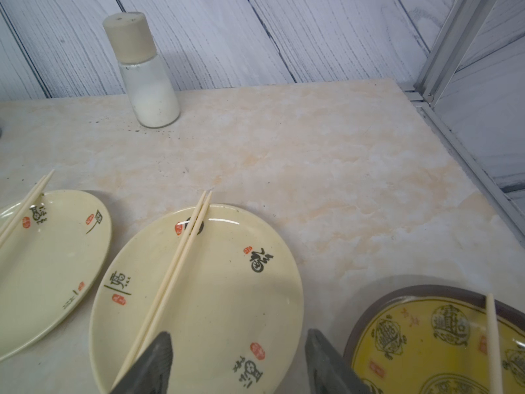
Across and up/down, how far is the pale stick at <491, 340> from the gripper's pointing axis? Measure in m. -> 0.146 m to the right, then 0.033 m down
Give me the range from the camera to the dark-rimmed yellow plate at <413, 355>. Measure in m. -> approximately 0.138 m
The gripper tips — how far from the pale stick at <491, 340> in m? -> approximately 0.151 m
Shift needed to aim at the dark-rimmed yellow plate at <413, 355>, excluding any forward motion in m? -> 0.108 m to the right, then 0.049 m down
